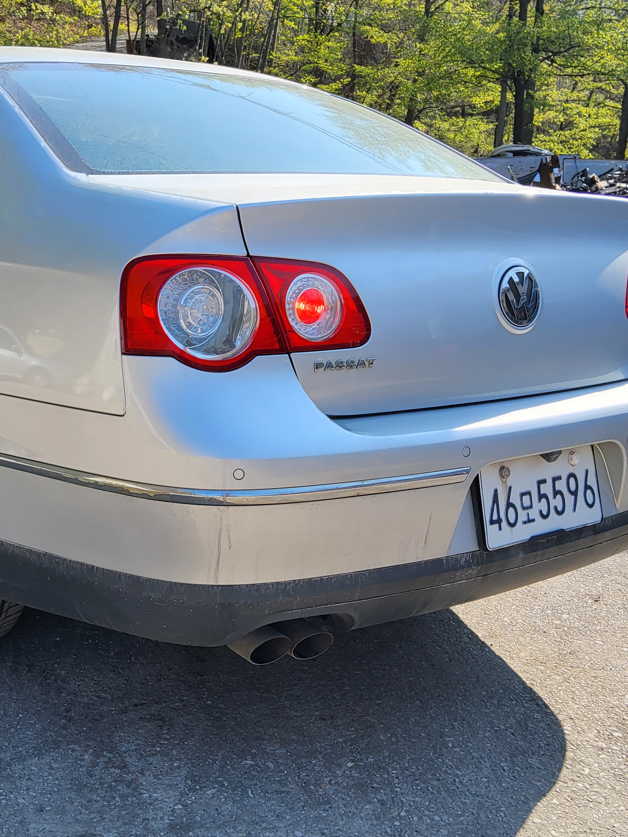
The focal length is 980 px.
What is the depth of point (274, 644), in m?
1.659
